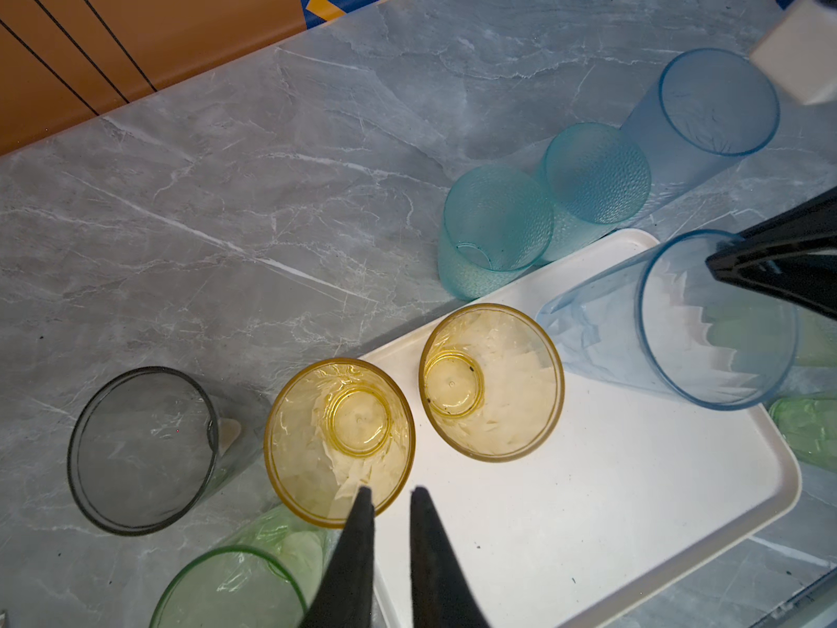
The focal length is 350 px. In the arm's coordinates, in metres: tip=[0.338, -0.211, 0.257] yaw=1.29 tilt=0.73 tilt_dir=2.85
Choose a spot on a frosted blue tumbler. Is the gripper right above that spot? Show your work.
Frosted blue tumbler: pixel (697, 325)
Going straight down, the gripper lands at: (389, 458)
Error right in the image ≈ 0.183 m
Error up in the image ≈ 0.067 m
Image right, in the arm's axes = (cos(yaw), sin(yaw)) = (cos(1.29), sin(1.29)) = (0.277, 0.961)
Image up, in the arm's axes = (-sin(yaw), cos(yaw)) = (-0.961, 0.277)
Move = error right · image right + error up · image up = 0.183 · (0.277, 0.961) + 0.067 · (-0.961, 0.277) = (-0.014, 0.194) m
Target = tip + move = (0.338, -0.211) + (-0.014, 0.194) = (0.324, -0.017) m
Distance to move = √((-0.014)² + 0.194²) = 0.195 m
Lined up (within 0.02 m)? 0.195 ≥ 0.02, so no
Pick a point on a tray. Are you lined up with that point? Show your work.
Tray: pixel (578, 526)
Going straight down, the gripper lands at: (389, 458)
Error right in the image ≈ 0.168 m
Error up in the image ≈ -0.070 m
Image right, in the arm's axes = (cos(yaw), sin(yaw)) = (cos(1.29), sin(1.29)) = (0.277, 0.961)
Image up, in the arm's axes = (-sin(yaw), cos(yaw)) = (-0.961, 0.277)
Move = error right · image right + error up · image up = 0.168 · (0.277, 0.961) + (-0.070) · (-0.961, 0.277) = (0.114, 0.142) m
Target = tip + move = (0.338, -0.211) + (0.114, 0.142) = (0.452, -0.069) m
Distance to move = √(0.114² + 0.142²) = 0.182 m
Lined up (within 0.02 m)? 0.182 ≥ 0.02, so no
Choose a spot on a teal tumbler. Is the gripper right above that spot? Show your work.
Teal tumbler: pixel (508, 192)
Going straight down, the gripper lands at: (389, 458)
Error right in the image ≈ 0.091 m
Error up in the image ≈ 0.170 m
Image right, in the arm's axes = (cos(yaw), sin(yaw)) = (cos(1.29), sin(1.29)) = (0.277, 0.961)
Image up, in the arm's axes = (-sin(yaw), cos(yaw)) = (-0.961, 0.277)
Move = error right · image right + error up · image up = 0.091 · (0.277, 0.961) + 0.170 · (-0.961, 0.277) = (-0.138, 0.135) m
Target = tip + move = (0.338, -0.211) + (-0.138, 0.135) = (0.200, -0.076) m
Distance to move = √((-0.138)² + 0.135²) = 0.193 m
Lined up (within 0.02 m)? 0.193 ≥ 0.02, so no
